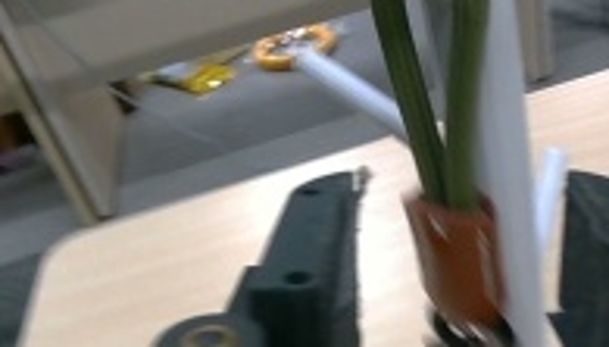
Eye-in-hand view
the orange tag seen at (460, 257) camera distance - 15.0cm
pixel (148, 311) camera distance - 36.6cm
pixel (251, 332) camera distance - 7.2cm
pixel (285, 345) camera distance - 7.6cm
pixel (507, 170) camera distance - 14.6cm
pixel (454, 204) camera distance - 14.5cm
